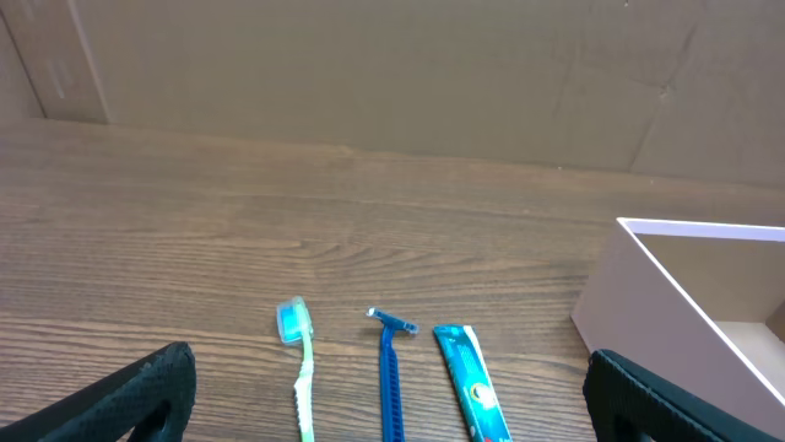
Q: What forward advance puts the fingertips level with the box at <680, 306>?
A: about 118 mm
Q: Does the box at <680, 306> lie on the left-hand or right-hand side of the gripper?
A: right
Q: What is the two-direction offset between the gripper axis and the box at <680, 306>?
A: right 171 mm, down 76 mm
